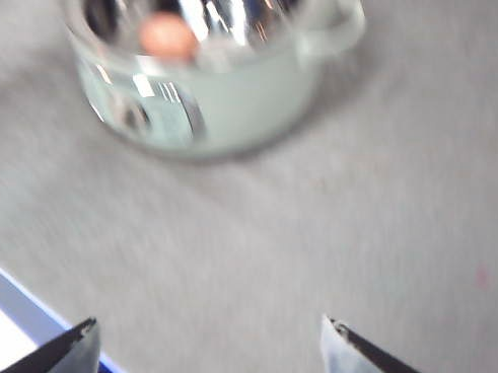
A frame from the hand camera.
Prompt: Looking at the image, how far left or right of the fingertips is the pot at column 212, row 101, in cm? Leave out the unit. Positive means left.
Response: +0.6

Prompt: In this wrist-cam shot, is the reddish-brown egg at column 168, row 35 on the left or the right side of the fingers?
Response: left

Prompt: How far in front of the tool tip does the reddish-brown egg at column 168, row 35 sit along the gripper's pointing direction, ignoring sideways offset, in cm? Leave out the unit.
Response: 37.4

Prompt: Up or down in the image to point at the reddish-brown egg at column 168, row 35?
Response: up

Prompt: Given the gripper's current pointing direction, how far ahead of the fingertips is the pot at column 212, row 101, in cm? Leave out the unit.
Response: 28.6

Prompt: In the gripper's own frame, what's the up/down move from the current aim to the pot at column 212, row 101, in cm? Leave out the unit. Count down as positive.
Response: -4.4

